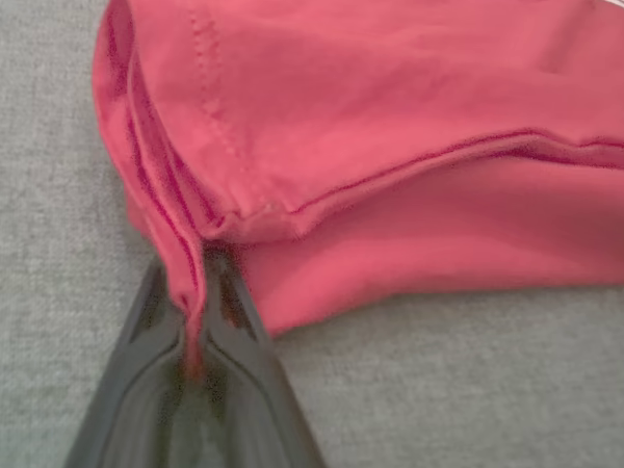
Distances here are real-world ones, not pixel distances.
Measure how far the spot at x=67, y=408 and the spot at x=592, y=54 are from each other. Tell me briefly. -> Straight line: 9.8 inches.
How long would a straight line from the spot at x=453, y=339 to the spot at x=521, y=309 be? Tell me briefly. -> Estimated: 1.0 inches.
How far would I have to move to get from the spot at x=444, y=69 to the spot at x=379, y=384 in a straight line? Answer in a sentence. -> It comes to 3.4 inches.
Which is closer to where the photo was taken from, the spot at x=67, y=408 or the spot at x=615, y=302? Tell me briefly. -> Looks like the spot at x=67, y=408.
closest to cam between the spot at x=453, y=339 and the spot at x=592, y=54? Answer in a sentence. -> The spot at x=453, y=339 is nearer the lens.
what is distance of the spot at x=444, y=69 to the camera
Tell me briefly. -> Looks like 5.7 inches.
